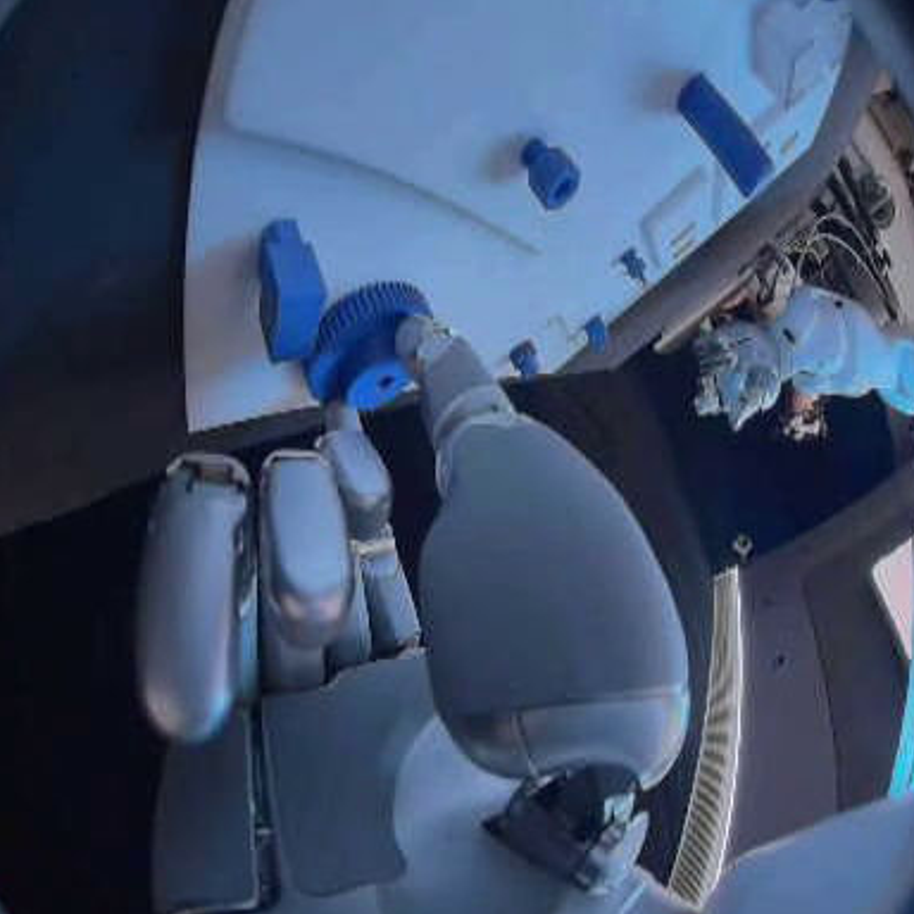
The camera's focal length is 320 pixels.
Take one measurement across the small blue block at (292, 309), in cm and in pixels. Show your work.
True span ≈ 3.1 cm
Edges: (288, 219), (295, 359)
Apparent span = √((295 − 288)² + (359 − 219)²) = 140 px
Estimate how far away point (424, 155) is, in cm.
6.3
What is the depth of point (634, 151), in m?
0.090
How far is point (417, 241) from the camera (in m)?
0.101
